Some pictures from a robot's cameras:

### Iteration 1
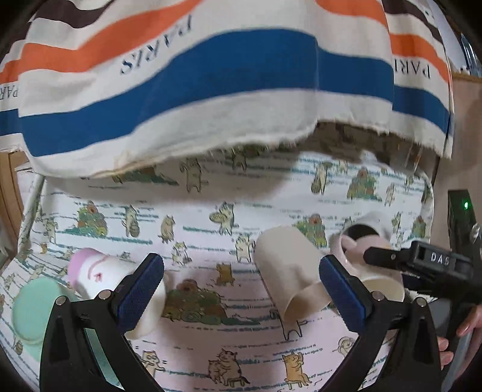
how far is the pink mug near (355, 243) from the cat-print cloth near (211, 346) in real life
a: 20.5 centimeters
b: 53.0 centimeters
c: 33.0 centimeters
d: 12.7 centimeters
a

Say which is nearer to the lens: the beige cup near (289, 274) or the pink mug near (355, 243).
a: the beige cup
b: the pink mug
a


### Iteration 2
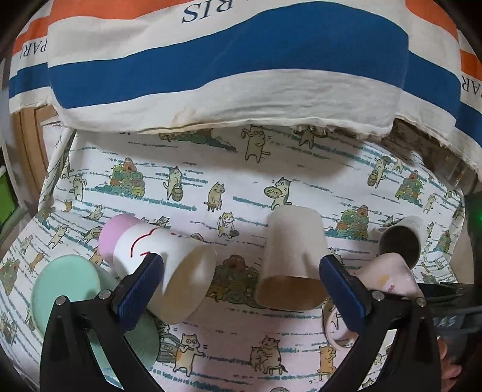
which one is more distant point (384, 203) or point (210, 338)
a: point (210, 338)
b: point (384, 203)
b

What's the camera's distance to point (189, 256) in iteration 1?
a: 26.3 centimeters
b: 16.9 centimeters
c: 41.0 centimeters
a

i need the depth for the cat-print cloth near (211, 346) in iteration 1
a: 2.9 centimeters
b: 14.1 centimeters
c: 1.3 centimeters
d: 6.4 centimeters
b


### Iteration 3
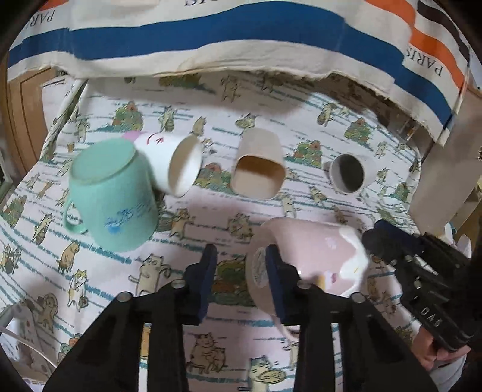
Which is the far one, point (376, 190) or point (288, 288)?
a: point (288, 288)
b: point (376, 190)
b

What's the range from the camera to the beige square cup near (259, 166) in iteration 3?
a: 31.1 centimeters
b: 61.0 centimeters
a

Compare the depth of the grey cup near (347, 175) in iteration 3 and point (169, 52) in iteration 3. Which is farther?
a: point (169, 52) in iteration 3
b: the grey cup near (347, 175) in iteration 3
b


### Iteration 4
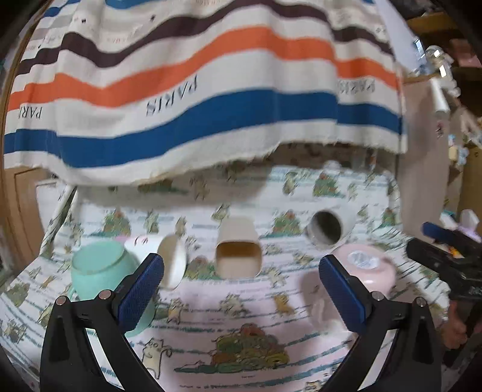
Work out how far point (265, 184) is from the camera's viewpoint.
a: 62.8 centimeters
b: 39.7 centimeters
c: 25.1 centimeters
b

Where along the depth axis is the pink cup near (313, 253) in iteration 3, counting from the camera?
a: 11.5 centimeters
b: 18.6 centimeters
a

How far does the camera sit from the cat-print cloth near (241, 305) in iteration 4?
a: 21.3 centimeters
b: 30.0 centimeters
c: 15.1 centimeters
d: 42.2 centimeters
a

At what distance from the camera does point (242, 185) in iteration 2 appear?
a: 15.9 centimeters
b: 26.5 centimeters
b

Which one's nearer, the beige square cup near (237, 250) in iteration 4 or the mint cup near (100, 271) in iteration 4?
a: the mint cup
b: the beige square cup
a

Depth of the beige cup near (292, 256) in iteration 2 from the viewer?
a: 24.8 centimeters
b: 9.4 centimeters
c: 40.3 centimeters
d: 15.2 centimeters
d

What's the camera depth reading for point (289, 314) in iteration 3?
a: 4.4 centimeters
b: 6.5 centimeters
b

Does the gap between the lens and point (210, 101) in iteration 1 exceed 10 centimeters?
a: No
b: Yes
b

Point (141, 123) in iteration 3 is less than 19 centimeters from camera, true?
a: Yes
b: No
b

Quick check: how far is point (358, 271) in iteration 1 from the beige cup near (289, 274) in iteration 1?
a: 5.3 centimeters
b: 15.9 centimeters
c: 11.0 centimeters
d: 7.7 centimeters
d

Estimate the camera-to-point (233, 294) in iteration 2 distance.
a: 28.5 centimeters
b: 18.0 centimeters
b

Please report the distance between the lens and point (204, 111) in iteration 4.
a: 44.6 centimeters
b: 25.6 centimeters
b

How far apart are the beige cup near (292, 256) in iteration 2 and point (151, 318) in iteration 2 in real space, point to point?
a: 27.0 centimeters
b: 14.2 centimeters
b

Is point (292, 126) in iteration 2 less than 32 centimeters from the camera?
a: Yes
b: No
a

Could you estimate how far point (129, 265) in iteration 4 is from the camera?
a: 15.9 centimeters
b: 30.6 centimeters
a

